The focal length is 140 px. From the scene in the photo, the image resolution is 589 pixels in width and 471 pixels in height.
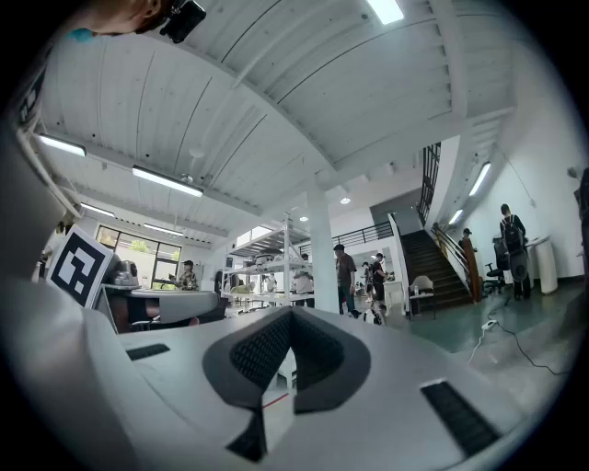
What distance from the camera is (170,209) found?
103.56 inches

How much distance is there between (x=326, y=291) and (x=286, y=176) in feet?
5.680

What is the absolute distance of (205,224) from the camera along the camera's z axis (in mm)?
3566

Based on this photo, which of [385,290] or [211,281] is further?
[211,281]

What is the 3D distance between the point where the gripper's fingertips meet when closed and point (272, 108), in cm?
149.3

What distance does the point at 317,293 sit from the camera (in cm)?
154.9

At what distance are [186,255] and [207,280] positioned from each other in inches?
47.55

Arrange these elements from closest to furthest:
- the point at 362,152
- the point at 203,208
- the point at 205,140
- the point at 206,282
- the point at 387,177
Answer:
the point at 205,140
the point at 362,152
the point at 203,208
the point at 206,282
the point at 387,177

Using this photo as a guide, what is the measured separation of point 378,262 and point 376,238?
3.159m

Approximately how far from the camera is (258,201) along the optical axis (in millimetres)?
2664

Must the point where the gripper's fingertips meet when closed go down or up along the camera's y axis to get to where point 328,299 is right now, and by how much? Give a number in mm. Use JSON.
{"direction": "down", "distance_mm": 676}

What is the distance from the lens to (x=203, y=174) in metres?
1.864

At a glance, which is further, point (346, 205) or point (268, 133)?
point (346, 205)

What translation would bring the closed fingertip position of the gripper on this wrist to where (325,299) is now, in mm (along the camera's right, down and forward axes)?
(378, 682, 1356)

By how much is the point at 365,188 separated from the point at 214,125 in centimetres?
697.4

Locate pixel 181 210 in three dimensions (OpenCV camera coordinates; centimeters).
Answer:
(-259.3, -57.1, 272.4)

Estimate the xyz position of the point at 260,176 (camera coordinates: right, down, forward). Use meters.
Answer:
(-0.493, -0.913, 2.045)

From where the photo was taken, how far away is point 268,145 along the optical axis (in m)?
1.545

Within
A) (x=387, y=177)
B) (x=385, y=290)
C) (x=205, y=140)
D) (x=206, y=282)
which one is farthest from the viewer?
(x=387, y=177)

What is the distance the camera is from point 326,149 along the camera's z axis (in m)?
1.617

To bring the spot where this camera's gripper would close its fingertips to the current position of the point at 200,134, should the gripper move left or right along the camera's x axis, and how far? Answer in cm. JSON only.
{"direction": "left", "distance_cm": 109.2}

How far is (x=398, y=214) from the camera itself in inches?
209.98

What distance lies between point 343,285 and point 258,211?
2280 mm

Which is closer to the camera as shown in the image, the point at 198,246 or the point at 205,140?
the point at 205,140

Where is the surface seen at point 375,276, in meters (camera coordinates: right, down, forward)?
(2.064, 1.039, 3.055)

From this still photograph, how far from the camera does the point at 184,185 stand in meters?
1.599

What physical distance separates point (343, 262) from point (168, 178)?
10.571 feet
